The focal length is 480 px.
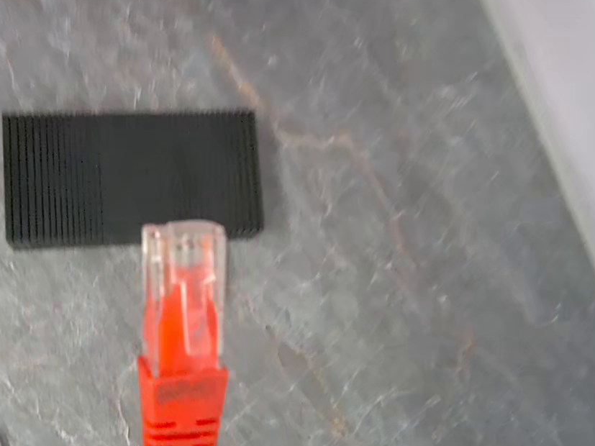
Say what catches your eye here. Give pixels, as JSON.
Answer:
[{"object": "plug", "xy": [183, 301]}]

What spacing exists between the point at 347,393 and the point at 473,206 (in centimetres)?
14.4

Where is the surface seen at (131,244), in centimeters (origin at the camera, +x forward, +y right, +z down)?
(24.7, -8.8, 1.0)

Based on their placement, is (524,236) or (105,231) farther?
(524,236)

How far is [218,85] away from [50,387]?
0.198 meters

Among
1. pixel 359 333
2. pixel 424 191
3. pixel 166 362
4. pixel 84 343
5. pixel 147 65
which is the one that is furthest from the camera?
pixel 424 191

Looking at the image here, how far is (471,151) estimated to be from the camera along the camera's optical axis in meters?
0.370

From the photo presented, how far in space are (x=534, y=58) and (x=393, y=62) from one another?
0.108 meters

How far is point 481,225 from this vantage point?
362 mm

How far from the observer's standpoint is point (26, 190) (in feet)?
0.746

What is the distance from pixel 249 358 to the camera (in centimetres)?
28.5

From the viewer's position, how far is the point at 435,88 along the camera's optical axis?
0.368 m

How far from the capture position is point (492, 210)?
367mm

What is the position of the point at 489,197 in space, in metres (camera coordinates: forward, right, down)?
(0.368, 0.118, -0.013)

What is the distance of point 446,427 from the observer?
32.6 centimetres

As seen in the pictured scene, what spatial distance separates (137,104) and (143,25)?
4.8 centimetres

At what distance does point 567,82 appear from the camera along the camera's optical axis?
0.401 metres

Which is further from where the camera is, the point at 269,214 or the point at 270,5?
the point at 270,5
